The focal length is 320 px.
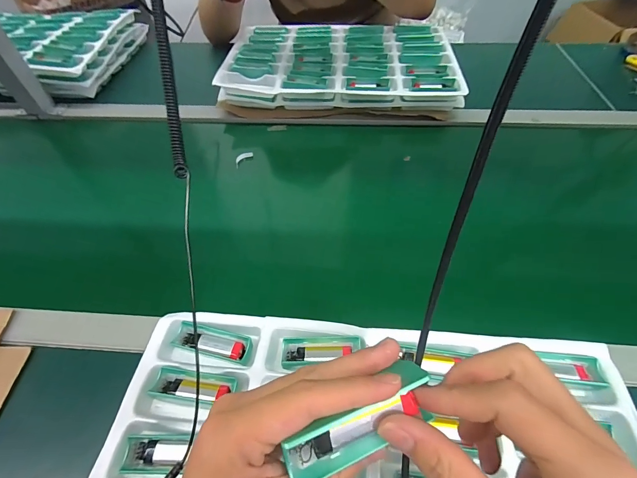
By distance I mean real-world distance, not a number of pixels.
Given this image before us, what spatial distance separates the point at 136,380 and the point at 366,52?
2.181 ft

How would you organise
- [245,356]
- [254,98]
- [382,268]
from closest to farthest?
[245,356]
[254,98]
[382,268]

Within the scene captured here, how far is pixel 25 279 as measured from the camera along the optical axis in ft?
3.064

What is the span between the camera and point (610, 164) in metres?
0.815

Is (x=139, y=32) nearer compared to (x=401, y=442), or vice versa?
(x=401, y=442)

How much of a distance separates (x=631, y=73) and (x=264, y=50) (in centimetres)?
75.1

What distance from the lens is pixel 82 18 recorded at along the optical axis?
2.422 ft

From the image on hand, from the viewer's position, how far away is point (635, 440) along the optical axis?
10.51 inches

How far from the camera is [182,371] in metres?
0.321

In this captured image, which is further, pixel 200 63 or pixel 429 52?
pixel 200 63

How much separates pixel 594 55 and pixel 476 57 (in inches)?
9.43

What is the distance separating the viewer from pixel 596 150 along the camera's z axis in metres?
0.834

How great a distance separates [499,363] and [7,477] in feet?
1.353

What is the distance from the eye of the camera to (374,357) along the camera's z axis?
168mm

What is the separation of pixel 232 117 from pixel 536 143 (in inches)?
35.72

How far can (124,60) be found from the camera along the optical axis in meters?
0.744

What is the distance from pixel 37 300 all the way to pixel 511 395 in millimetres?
1286

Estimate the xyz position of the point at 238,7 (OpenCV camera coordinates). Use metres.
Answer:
(-0.181, -0.524, 0.726)

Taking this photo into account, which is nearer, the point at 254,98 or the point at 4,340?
the point at 4,340

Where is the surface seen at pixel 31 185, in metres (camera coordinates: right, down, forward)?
(-0.785, -0.145, 0.876)

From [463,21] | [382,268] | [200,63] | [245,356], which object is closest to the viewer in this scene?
[245,356]

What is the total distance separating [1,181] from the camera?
87.3 centimetres

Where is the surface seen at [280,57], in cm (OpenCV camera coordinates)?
(-7.6, -36.3, 64.3)
